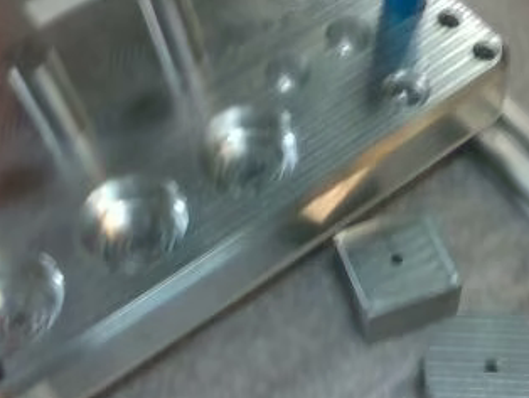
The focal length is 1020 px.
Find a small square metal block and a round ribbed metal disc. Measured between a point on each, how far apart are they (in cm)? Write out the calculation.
Small square metal block: at (400, 268), depth: about 40.1 cm
Round ribbed metal disc: at (489, 365), depth: about 38.3 cm
Offset across the image: about 4.9 cm
Depth offset = 40.1 - 38.3 = 1.8 cm
Distance = sqrt(offset across the image^2 + depth offset^2) = sqrt(4.9^2 + 1.8^2) = 5.2 cm
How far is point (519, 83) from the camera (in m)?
0.479
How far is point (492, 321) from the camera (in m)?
0.391
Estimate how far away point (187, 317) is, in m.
0.390
